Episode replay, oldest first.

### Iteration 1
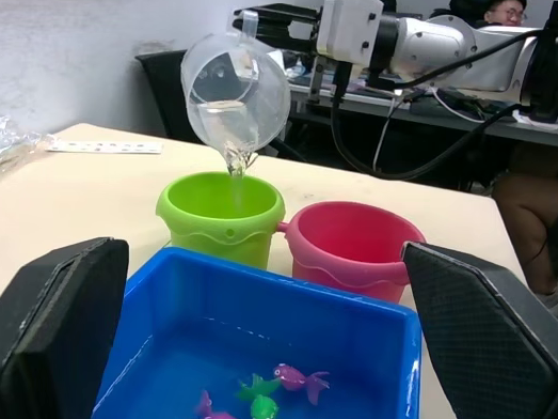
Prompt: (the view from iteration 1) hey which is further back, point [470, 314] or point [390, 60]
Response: point [390, 60]

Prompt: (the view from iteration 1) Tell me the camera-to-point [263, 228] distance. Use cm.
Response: approx. 35.5 cm


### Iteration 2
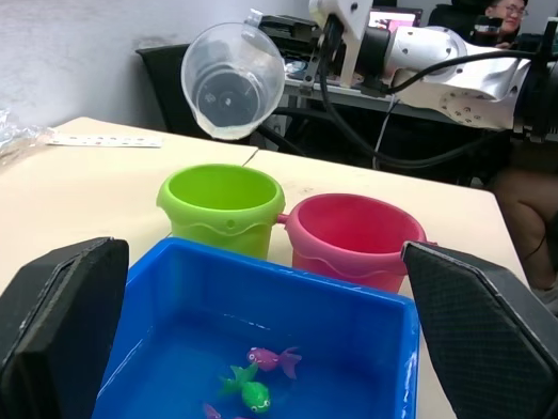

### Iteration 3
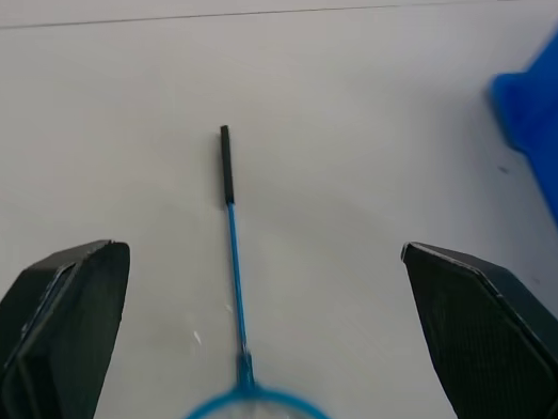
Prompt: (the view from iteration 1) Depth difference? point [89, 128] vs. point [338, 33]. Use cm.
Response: approx. 47.6 cm

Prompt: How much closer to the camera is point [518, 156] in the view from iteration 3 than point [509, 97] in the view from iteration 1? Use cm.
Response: 13.8 cm


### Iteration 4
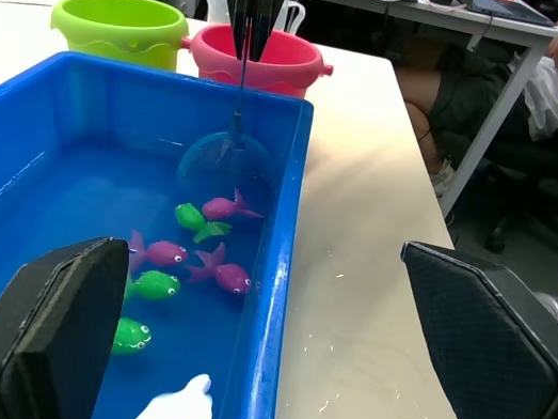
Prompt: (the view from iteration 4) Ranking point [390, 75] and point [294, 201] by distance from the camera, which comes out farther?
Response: point [390, 75]

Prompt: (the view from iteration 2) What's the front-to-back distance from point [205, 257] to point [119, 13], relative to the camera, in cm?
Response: approx. 56.6 cm

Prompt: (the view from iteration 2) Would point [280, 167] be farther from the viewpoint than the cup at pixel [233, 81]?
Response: yep

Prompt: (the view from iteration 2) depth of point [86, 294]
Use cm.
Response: approx. 6.8 cm

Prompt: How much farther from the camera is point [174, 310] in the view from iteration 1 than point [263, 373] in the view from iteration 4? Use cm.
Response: 18.7 cm

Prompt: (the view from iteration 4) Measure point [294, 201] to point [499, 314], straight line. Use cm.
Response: approx. 15.5 cm

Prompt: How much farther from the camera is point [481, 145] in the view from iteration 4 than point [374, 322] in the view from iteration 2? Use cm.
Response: 93.1 cm

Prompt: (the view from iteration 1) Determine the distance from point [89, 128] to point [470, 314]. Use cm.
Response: approx. 86.6 cm

